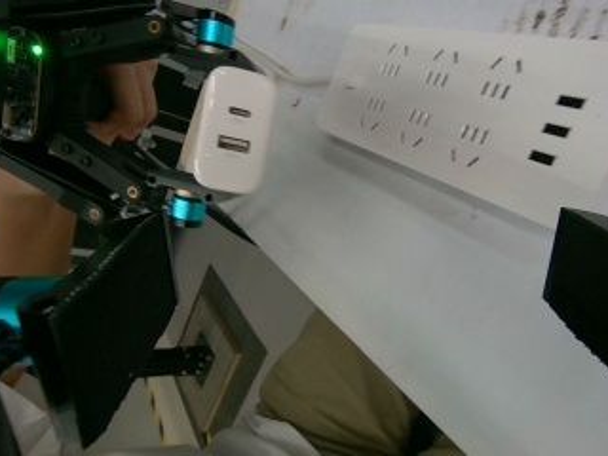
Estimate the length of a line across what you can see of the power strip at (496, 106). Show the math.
Physical size ≈ 8.3 cm
Opposite edges: (462, 188), (526, 36)
Apparent size = √((526 - 462)² + (188 - 36)²) = 165 px
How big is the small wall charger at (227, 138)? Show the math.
Physical size ≈ 4.9 cm
Opposite edges: (215, 189), (244, 71)
Apparent size = √((244 - 215)² + (189 - 71)²) = 122 px
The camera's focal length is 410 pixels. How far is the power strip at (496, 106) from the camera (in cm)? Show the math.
Distance = focal length · physical size / apparent size = 410 · 8.3 / 165 = 20.6 cm
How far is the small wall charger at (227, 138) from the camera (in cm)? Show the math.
Distance = focal length · physical size / apparent size = 410 · 4.9 / 122 = 16.5 cm
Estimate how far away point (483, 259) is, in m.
0.240
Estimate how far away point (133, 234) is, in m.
0.081
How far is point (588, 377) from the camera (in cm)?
19.1
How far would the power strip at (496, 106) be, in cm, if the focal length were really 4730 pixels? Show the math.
Distance = focal length · physical size / apparent size = 4730 · 8.3 / 165 = 237.9 cm
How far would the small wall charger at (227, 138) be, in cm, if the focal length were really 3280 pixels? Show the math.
Distance = focal length · physical size / apparent size = 3280 · 4.9 / 122 = 131.7 cm
